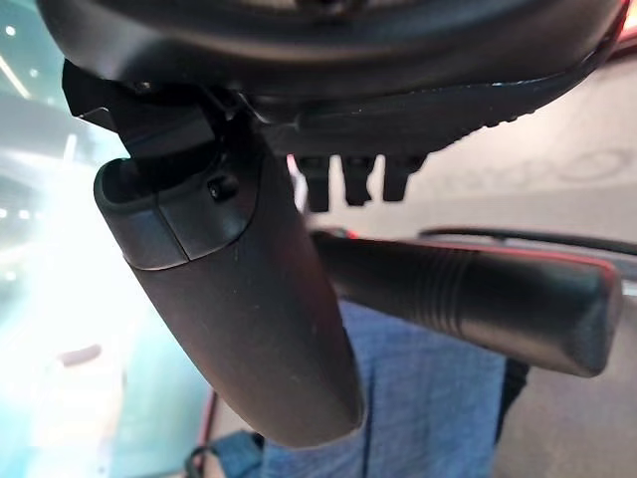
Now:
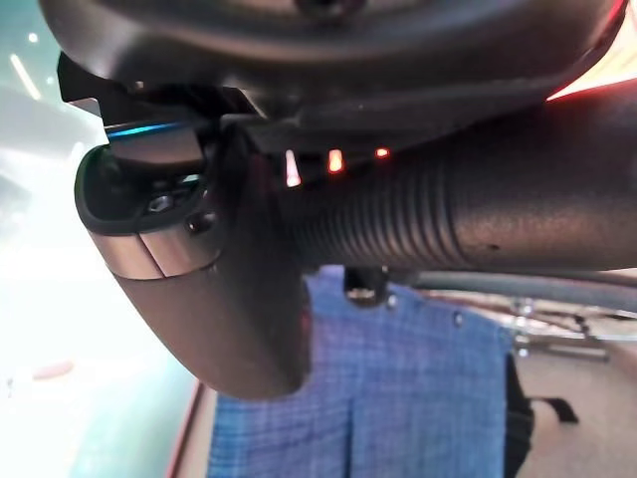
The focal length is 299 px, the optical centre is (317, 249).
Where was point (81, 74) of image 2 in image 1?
on the gripper
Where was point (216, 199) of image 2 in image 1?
on the gripper
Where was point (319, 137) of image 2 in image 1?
on the gripper
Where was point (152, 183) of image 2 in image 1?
moved
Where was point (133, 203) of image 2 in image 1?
on the gripper
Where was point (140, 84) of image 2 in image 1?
on the gripper
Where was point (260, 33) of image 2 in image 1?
on the gripper
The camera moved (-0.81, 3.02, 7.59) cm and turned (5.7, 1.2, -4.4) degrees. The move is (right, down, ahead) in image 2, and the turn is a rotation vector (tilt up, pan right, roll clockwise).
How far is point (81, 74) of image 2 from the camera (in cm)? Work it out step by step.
Match in image 1: it moves with the camera, so can't triangulate
Depth by eye ≈ 5.7 cm
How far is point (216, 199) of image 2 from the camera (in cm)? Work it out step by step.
Match in image 1: it moves with the camera, so can't triangulate
Depth by eye ≈ 6.0 cm
